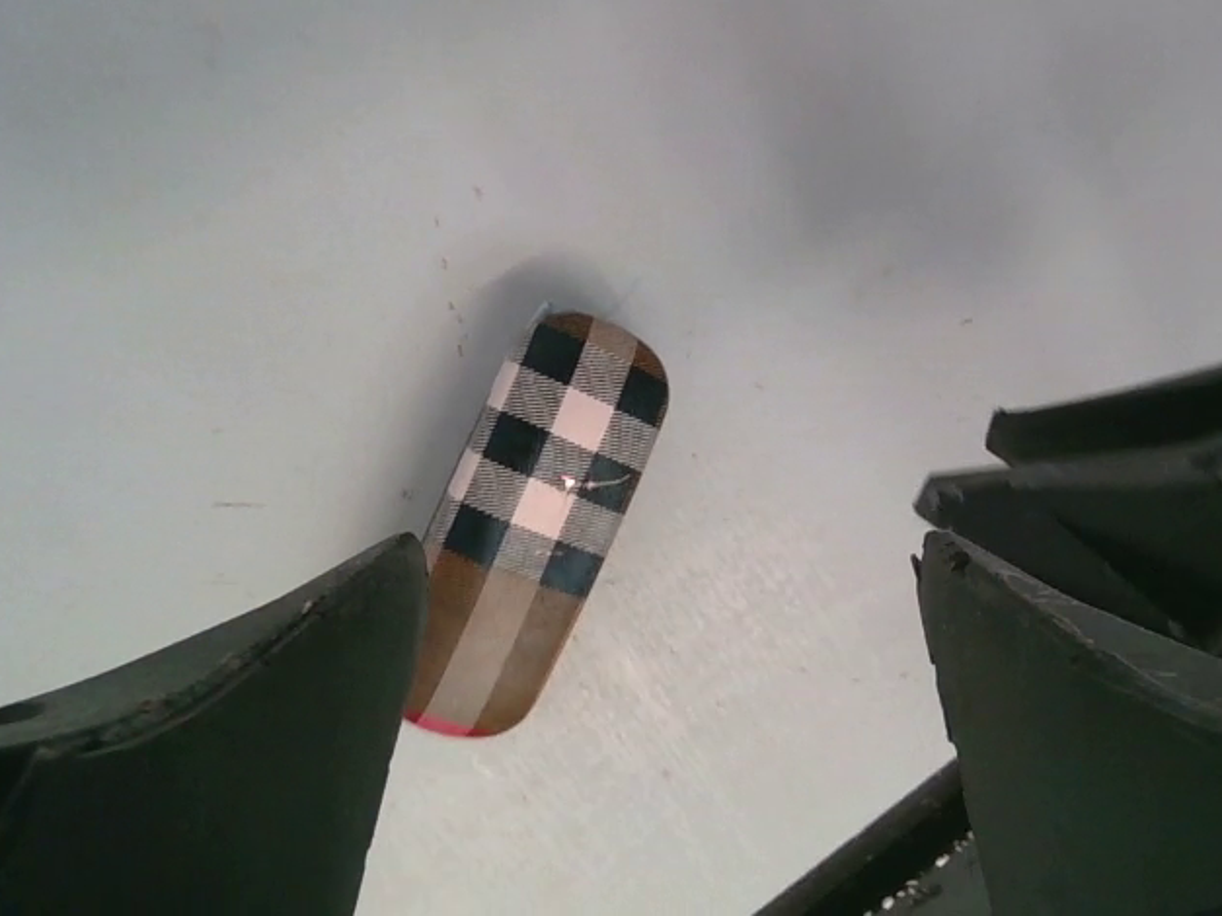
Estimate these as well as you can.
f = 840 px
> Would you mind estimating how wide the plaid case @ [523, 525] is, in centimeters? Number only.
5.9
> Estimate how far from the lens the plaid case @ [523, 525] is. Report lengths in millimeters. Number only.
284
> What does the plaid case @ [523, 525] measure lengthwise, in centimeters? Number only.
15.3
